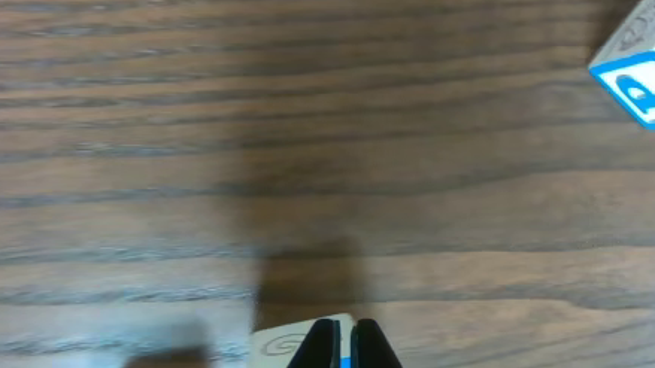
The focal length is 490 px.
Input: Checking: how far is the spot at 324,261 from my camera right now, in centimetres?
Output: 14.3 centimetres
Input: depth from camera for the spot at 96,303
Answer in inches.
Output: 5.4 inches
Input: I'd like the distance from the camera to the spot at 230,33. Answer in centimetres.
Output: 13.6 centimetres
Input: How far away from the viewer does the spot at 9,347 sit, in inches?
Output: 5.3 inches
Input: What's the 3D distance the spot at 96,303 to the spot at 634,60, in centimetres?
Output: 16.3 centimetres
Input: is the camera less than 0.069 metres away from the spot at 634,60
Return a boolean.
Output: false
